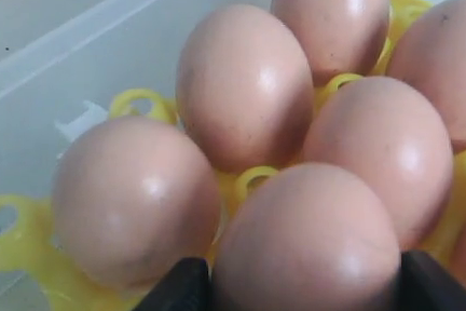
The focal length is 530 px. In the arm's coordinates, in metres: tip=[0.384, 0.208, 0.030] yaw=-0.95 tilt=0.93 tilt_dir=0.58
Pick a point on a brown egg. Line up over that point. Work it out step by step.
Brown egg: at (305, 249)
Going straight down, the gripper lands at: (301, 296)
Gap right in the picture ≈ -0.003 m
Gap up in the picture ≈ -0.002 m
Picture right, in the arm's axes = (cos(yaw), sin(yaw)) = (cos(-0.95), sin(-0.95)) = (0.582, -0.813)
Picture up, in the arm's axes = (-sin(yaw), cos(yaw)) = (0.813, 0.582)
Move = gap right × picture right + gap up × picture up = -0.003 × (0.582, -0.813) + (-0.002) × (0.813, 0.582) = (-0.003, 0.001) m
Target = tip + move = (0.384, 0.208) + (-0.003, 0.001) = (0.381, 0.209) m
Length of the move = √((-0.003)² + 0.001²) = 0.003 m
Lined up already (within 0.02 m)? 0.003 < 0.02, so yes
